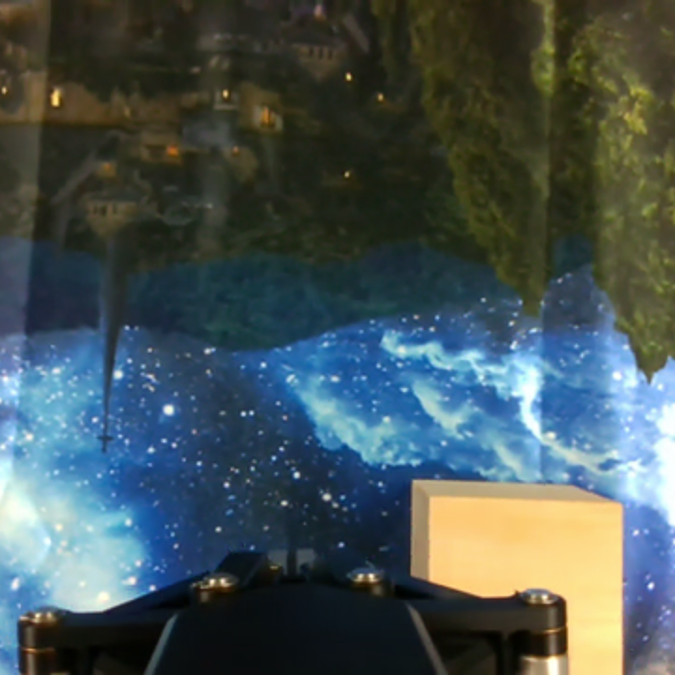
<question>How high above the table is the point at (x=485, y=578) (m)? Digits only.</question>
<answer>0.054</answer>
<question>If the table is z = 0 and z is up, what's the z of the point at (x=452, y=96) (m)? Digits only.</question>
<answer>0.000</answer>
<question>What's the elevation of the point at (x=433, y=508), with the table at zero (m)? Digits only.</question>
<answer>0.054</answer>
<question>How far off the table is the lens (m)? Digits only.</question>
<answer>0.315</answer>
